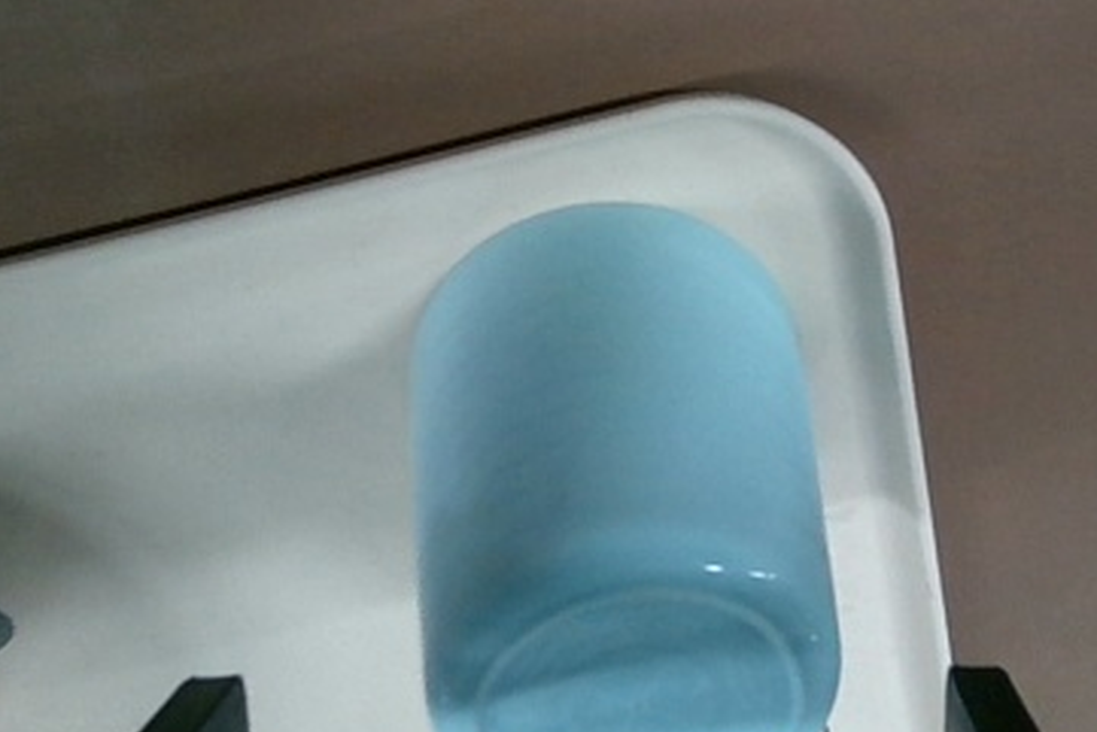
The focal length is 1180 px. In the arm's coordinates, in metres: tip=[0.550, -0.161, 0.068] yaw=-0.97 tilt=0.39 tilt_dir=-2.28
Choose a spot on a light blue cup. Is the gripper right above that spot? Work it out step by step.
Light blue cup: pixel (624, 569)
Spot straight below the gripper: (604, 695)
Error right in the image: about 0.004 m
Error up in the image: about 0.029 m
Image right, in the arm's axes = (cos(yaw), sin(yaw)) = (cos(-0.97), sin(-0.97)) = (0.565, -0.825)
Image up, in the arm's axes = (-sin(yaw), cos(yaw)) = (0.825, 0.565)
Move = error right * image right + error up * image up = 0.004 * (0.565, -0.825) + 0.029 * (0.825, 0.565) = (0.026, 0.013) m
Target = tip + move = (0.550, -0.161) + (0.026, 0.013) = (0.576, -0.148) m
Length of the move = sqrt(0.026^2 + 0.013^2) = 0.029 m
Lined up (within 0.02 m)? 0.029 >= 0.02, so no
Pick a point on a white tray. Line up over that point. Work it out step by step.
White tray: pixel (126, 441)
Spot straight below the gripper: (604, 695)
Error right in the image: about -0.087 m
Error up in the image: about -0.002 m
Image right, in the arm's axes = (cos(yaw), sin(yaw)) = (cos(-0.97), sin(-0.97)) = (0.565, -0.825)
Image up, in the arm's axes = (-sin(yaw), cos(yaw)) = (0.825, 0.565)
Move = error right * image right + error up * image up = -0.087 * (0.565, -0.825) + (-0.002) * (0.825, 0.565) = (-0.051, 0.071) m
Target = tip + move = (0.550, -0.161) + (-0.051, 0.071) = (0.499, -0.090) m
Length of the move = sqrt((-0.051)^2 + 0.071^2) = 0.087 m
Lined up to begin with (within 0.02 m)? 0.087 >= 0.02, so no
